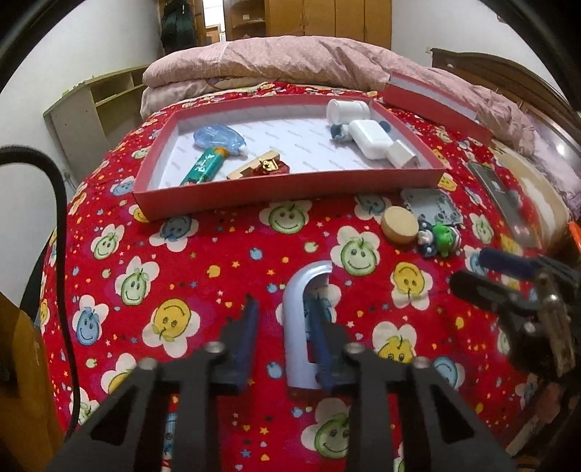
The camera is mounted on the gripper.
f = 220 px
The depth of the spot at (239,80) is 58.0cm.
The depth at the spot at (185,261) is 14.5cm.
Measured from the camera, the spot at (217,204) is 16.3cm away.
For the spot at (312,284) versus the spot at (163,94), the deeper object is the spot at (163,94).
The estimated depth of the spot at (445,110) from the camera is 30.6cm.
Taking depth into account, the spot at (445,110) and the spot at (239,80) are 62.2cm apart.
